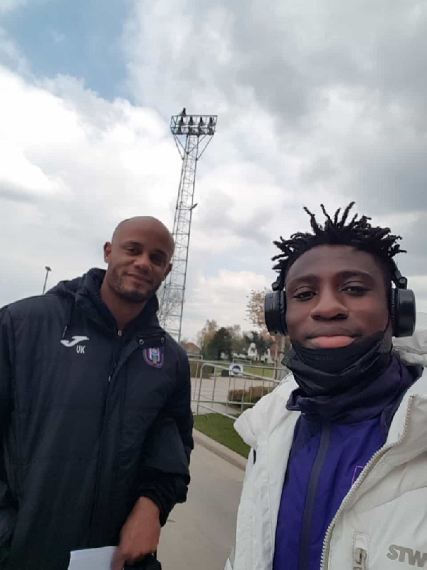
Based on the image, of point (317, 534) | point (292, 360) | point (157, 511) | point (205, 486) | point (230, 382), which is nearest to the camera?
point (317, 534)

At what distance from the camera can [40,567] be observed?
1.36 metres

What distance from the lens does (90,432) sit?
147 centimetres

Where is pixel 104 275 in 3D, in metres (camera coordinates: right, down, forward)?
(-0.53, -0.05, 1.89)

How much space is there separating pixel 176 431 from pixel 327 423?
2.60ft

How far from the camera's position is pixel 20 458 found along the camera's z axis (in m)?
1.41

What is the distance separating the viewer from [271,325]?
5.16 ft

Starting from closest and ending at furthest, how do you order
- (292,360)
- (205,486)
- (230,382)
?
(292,360) → (205,486) → (230,382)

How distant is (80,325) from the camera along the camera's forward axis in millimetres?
1647

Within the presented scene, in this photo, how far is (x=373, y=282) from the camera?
49.8 inches

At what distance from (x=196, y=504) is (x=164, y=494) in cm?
287

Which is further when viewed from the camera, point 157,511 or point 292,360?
point 157,511

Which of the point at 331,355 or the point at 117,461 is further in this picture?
the point at 117,461

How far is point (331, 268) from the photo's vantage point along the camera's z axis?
1.28 m

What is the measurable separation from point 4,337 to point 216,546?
2.81 meters

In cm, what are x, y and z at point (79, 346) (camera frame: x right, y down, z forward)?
(-55, 25, 158)

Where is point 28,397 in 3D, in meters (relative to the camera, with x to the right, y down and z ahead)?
(-0.70, 0.42, 1.46)

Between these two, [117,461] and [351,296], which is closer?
[351,296]

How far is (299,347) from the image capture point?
1.27 m

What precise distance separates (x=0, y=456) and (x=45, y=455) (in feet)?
0.70

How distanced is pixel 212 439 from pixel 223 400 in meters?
3.89

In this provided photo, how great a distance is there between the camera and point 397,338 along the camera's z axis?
1.39 m

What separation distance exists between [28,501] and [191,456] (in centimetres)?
450
